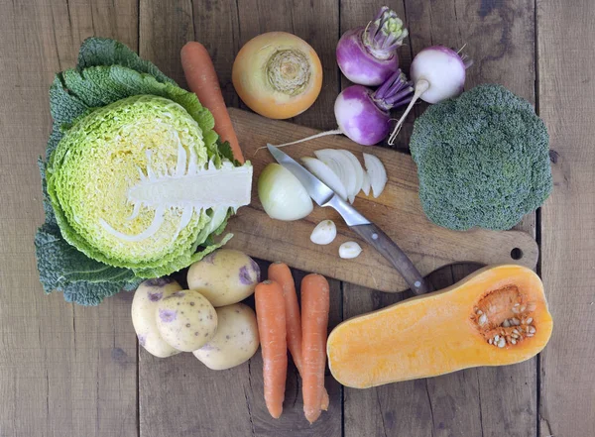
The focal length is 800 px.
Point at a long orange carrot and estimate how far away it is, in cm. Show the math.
Location: (293, 316)
Endpoints: (277, 263), (324, 409)
Span in pixels = √((324 - 277)² + (409 - 263)²) = 153 px
True span ≈ 16.2 cm
Depth = focal length · true span / span in pixels = 800 · 16.2 / 153 = 84.7 cm
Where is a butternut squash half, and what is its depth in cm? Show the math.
Location: (444, 331)
Endpoints: (329, 361), (545, 303)
Span in pixels = √((545 - 329)² + (361 - 303)²) = 224 px
True span ≈ 23.0 cm
Depth = focal length · true span / span in pixels = 800 · 23.0 / 224 = 82.1 cm
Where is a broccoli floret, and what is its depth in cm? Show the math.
Location: (481, 160)
Endpoints: (464, 229), (499, 85)
Span in pixels = √((499 - 464)² + (229 - 85)²) = 148 px
True span ≈ 14.6 cm
Depth = focal length · true span / span in pixels = 800 · 14.6 / 148 = 78.9 cm
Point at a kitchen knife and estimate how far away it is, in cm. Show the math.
Location: (354, 221)
Endpoints: (269, 144), (429, 290)
Span in pixels = √((429 - 269)² + (290 - 144)²) = 217 px
True span ≈ 22.5 cm
Depth = focal length · true span / span in pixels = 800 · 22.5 / 217 = 82.9 cm
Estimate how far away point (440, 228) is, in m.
0.84
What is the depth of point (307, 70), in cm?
80.2
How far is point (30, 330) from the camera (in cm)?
84.5
